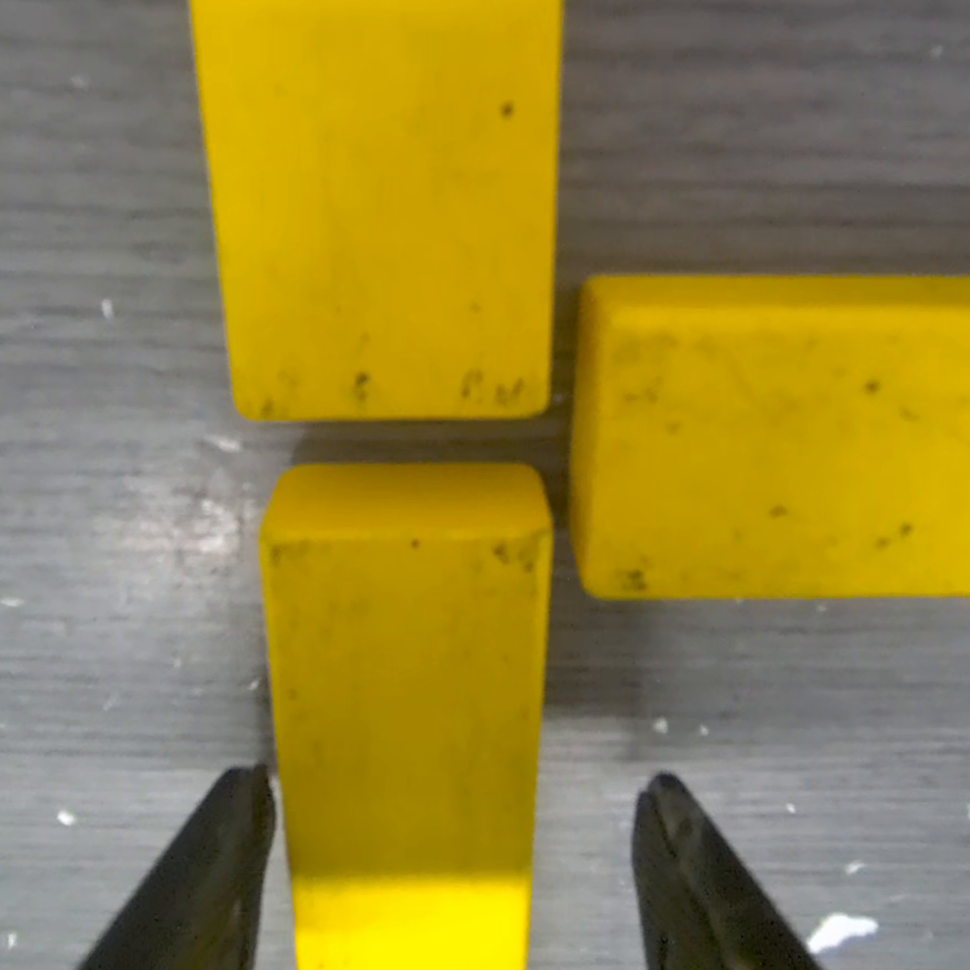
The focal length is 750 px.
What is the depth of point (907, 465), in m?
0.069
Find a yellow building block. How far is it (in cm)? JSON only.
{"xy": [406, 558], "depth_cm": 7.1}
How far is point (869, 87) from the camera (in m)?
0.071
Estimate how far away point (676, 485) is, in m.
0.070
